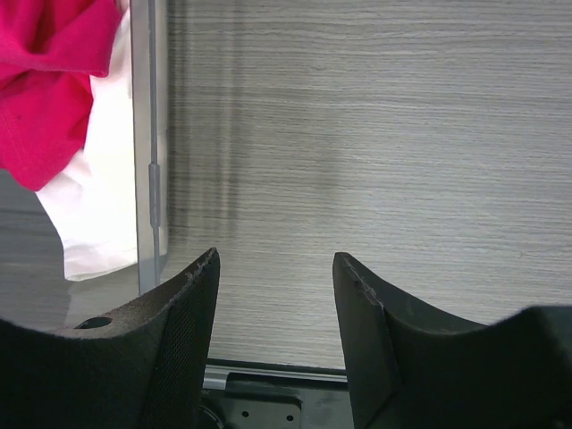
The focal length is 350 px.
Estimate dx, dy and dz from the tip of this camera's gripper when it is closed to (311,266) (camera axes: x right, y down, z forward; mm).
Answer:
(24, 23, 139)

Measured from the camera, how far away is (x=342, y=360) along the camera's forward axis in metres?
0.305

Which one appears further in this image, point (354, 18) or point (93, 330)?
point (354, 18)

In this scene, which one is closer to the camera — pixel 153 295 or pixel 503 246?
pixel 153 295

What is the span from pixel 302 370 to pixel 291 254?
0.356 ft

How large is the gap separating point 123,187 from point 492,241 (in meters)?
0.283

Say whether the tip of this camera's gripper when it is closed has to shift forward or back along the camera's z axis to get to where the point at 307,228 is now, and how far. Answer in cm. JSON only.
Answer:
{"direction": "forward", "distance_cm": 13.2}

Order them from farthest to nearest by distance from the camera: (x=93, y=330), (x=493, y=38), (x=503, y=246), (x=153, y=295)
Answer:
(x=503, y=246)
(x=493, y=38)
(x=153, y=295)
(x=93, y=330)

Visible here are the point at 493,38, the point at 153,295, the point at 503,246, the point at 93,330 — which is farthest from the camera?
the point at 503,246

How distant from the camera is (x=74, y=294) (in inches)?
12.06

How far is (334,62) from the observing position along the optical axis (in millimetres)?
253

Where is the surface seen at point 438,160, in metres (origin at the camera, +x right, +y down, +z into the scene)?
(0.114, -0.042, 0.264)

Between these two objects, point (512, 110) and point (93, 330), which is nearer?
point (93, 330)

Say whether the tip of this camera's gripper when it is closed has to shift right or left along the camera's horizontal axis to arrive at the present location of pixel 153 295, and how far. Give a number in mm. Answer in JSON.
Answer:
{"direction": "left", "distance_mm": 33}

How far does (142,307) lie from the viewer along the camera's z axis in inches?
3.41

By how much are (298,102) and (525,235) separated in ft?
0.671

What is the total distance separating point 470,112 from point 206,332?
240 mm

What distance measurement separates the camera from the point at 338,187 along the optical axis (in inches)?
10.74

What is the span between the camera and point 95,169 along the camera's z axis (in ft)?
0.821

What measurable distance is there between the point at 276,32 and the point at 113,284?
0.244 metres

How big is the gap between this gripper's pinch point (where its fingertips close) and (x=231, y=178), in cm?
14.1

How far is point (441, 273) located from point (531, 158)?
0.108 metres

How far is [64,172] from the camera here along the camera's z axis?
0.872ft

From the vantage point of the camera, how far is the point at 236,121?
0.267 m

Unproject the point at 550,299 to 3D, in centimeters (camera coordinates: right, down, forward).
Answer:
(21.4, 6.8, 28.2)

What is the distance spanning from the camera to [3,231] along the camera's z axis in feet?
0.974

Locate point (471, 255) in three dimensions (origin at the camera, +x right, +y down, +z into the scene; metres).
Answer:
(0.147, 0.031, 0.278)
